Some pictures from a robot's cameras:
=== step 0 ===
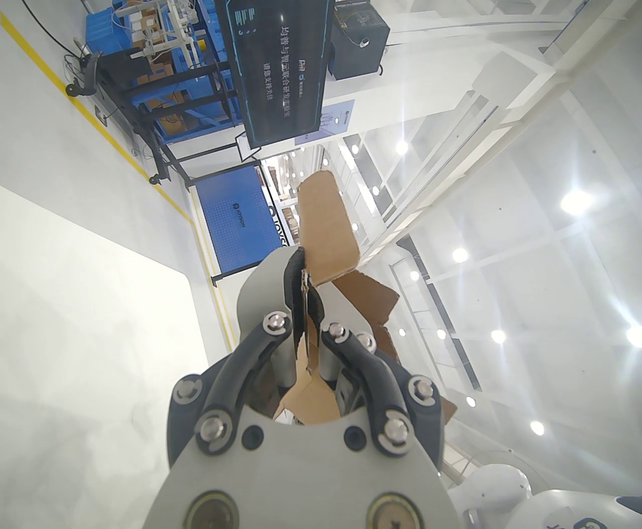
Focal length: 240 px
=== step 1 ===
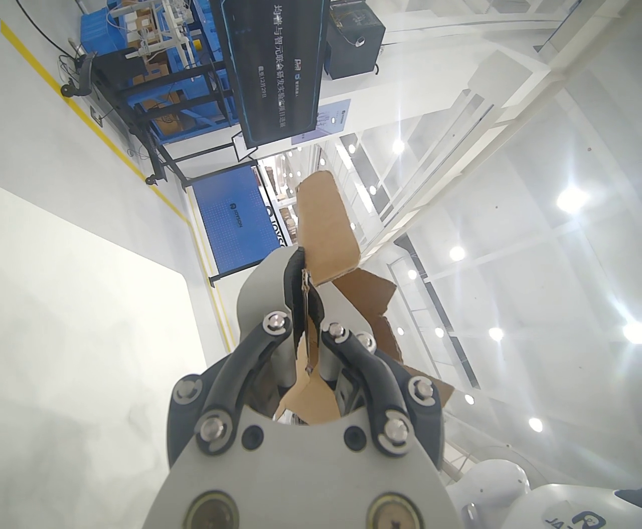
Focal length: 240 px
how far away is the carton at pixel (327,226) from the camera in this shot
0.12 metres

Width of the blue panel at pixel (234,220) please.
0.86 metres

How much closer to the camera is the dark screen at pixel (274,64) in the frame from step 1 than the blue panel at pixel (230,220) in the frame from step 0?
1.50 metres

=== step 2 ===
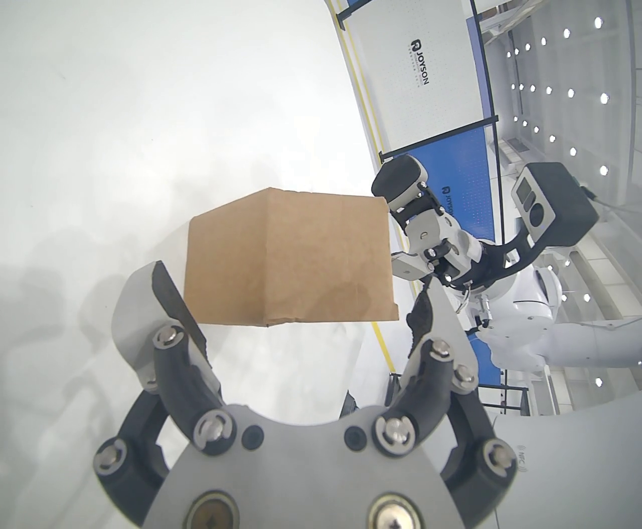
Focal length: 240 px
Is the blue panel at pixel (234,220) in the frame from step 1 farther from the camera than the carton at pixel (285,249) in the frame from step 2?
yes

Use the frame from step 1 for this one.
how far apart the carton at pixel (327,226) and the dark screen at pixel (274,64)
2.27 metres

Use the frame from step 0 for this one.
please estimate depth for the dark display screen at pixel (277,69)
1.80 metres

